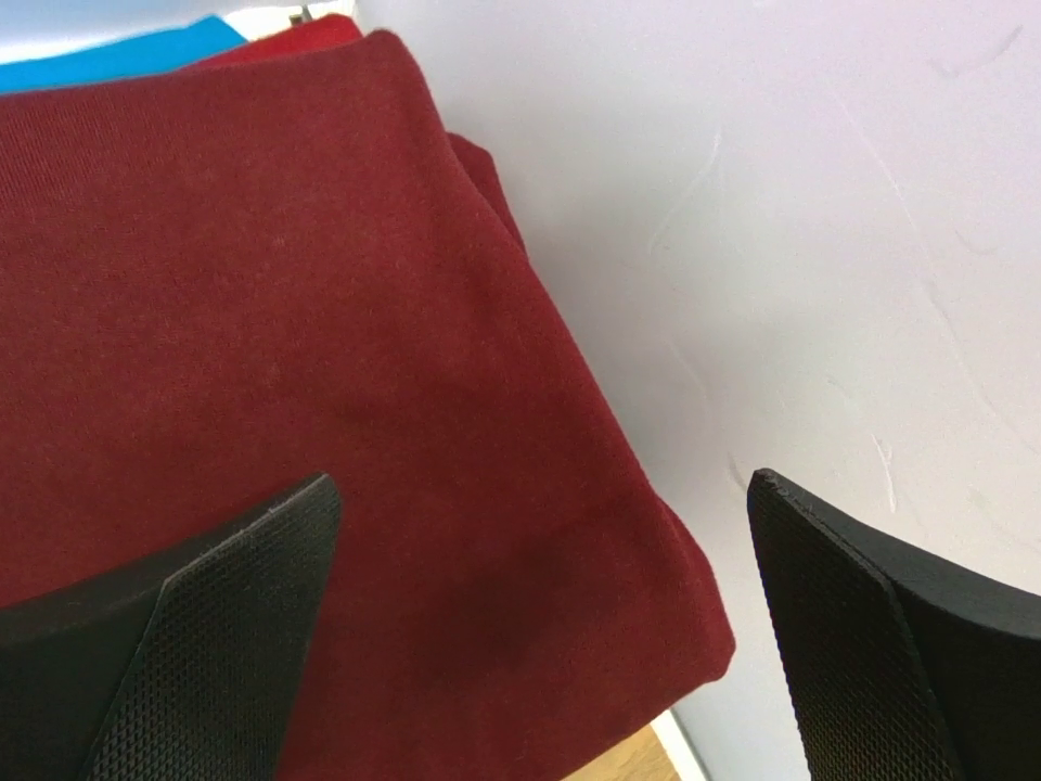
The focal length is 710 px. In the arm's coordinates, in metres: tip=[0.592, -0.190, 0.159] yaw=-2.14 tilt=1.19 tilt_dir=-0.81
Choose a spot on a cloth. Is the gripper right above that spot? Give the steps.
Cloth: pixel (209, 305)
Going straight down, the gripper lands at: (438, 516)
Offset right in the image ~ -0.064 m
Offset up in the image ~ 0.053 m
Image right, in the arm's axes = (cos(yaw), sin(yaw)) = (cos(-2.14), sin(-2.14)) = (-0.539, -0.842)
Image up, in the arm's axes = (-sin(yaw), cos(yaw)) = (0.842, -0.539)
Move = offset right * image right + offset up * image up = -0.064 * (-0.539, -0.842) + 0.053 * (0.842, -0.539) = (0.079, 0.025) m
New position = tip + move = (0.592, -0.190) + (0.079, 0.025) = (0.671, -0.165) m
Length of the move = sqrt(0.079**2 + 0.025**2) = 0.083 m
Lined up (within 0.02 m)? 0.083 >= 0.02, so no
